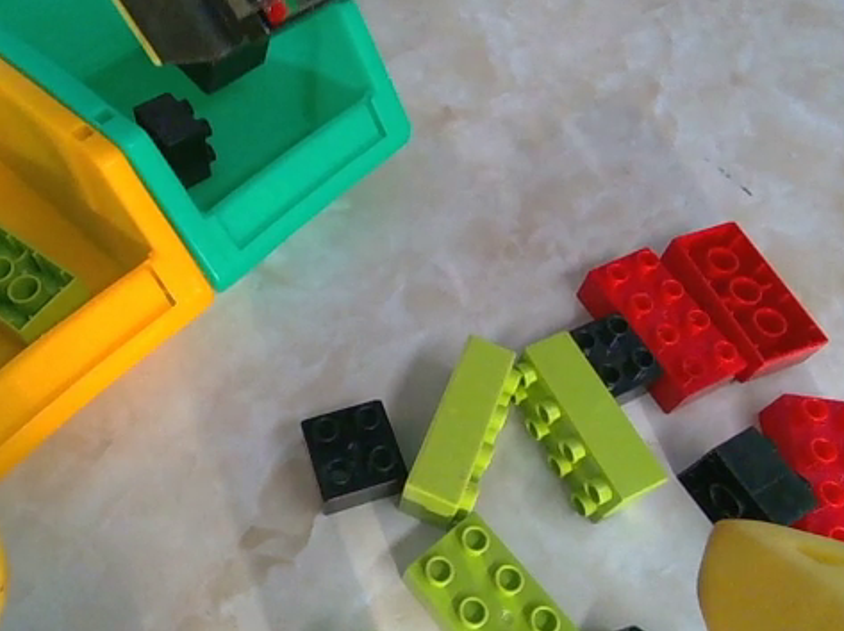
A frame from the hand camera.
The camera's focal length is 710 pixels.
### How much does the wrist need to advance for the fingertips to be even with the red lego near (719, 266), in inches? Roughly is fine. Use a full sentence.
Along the tool axis, the red lego near (719, 266) sits beyond the tool tip by 8 in.

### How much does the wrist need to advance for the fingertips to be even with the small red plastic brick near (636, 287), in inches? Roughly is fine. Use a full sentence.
Along the tool axis, the small red plastic brick near (636, 287) sits beyond the tool tip by 8 in.

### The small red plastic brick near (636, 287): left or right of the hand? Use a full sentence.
The side of the gripper that the small red plastic brick near (636, 287) is on is the right.

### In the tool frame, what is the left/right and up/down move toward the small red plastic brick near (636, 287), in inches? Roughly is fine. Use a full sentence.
It's 5 in to the right and 2 in down in the gripper's frame.

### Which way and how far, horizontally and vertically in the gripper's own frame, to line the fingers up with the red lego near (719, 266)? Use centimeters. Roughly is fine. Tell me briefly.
Shift 16 cm to the right and 5 cm down.

